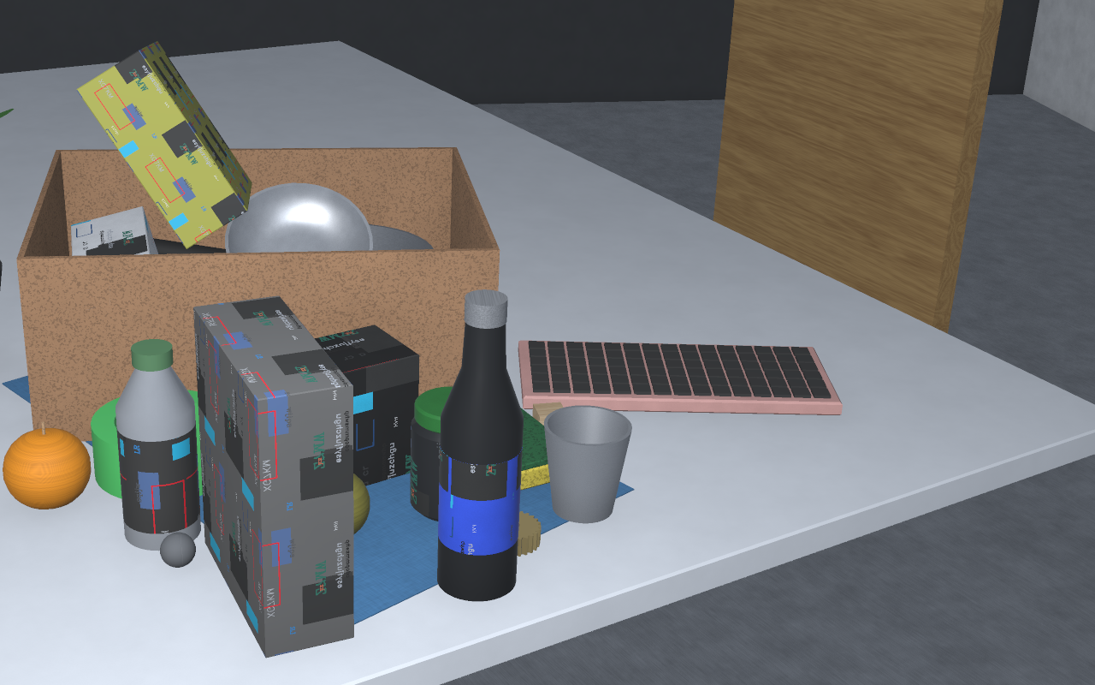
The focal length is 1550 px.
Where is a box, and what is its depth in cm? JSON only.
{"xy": [276, 472], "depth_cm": 101.4}
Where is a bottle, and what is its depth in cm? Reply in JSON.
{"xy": [480, 461], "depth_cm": 109.7}
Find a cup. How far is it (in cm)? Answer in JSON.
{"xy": [584, 465], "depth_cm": 122.4}
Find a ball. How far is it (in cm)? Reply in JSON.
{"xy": [177, 550], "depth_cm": 115.4}
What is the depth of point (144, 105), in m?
1.32
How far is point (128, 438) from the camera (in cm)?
115.4
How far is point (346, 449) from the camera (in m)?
1.03
